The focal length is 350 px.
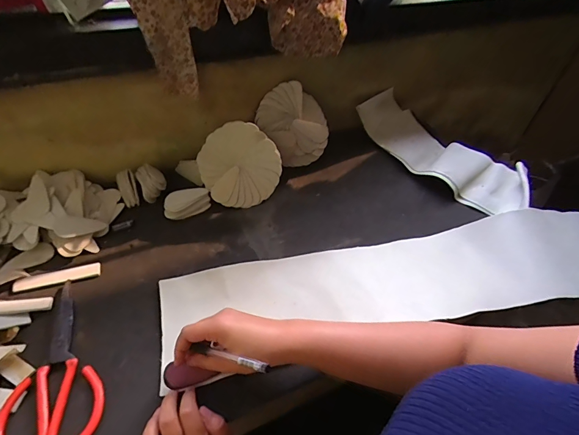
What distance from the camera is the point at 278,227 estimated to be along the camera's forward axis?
57.8 cm

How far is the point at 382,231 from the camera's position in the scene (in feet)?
1.906

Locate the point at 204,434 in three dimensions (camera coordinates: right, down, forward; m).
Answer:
(-0.089, 0.227, 0.363)

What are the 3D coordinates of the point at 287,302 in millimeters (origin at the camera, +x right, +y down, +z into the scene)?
(-3, 116, 473)

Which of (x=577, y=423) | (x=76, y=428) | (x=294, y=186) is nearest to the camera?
(x=577, y=423)

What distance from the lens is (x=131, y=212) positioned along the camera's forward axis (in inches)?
22.73

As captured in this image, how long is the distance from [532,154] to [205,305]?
1.471 m

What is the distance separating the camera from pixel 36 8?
461mm

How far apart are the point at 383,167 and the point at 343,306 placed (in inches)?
12.34

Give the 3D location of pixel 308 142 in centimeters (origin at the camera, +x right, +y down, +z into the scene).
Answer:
(3.6, -14.1, 65.6)

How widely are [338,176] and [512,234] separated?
0.991ft

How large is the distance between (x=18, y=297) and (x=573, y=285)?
2.603 ft

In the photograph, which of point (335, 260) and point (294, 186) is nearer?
point (335, 260)

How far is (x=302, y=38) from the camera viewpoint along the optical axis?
2.001 ft

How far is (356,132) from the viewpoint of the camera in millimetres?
746

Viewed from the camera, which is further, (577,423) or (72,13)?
(72,13)

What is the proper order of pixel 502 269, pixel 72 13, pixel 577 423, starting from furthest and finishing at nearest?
pixel 502 269, pixel 72 13, pixel 577 423

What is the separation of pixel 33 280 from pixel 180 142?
0.318 m

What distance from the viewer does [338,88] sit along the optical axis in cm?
69.7

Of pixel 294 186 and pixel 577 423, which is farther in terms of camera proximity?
pixel 294 186

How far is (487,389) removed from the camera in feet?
0.838

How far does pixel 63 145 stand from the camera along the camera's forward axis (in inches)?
21.64

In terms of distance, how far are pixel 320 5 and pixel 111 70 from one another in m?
0.350
